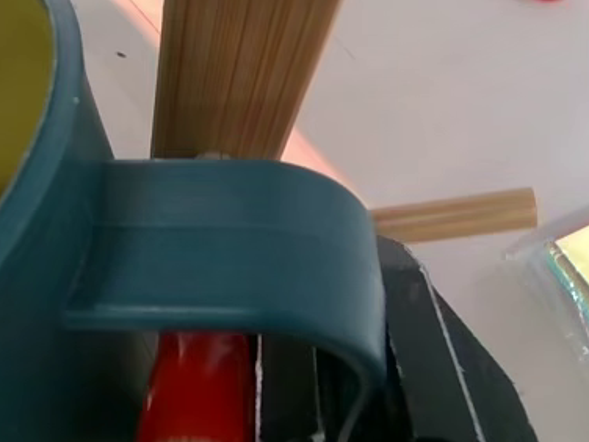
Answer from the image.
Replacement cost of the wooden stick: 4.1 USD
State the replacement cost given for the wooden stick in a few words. 4.1 USD
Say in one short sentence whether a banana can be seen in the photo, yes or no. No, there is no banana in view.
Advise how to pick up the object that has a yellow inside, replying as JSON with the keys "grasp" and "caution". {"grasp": "close the gripper around the curved handle", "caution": "keep it upright in case there is something inside"}
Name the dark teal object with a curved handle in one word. Mug
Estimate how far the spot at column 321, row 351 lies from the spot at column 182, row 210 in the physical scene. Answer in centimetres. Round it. The distance from the spot at column 182, row 210 to the spot at column 321, row 351 is 2 cm.
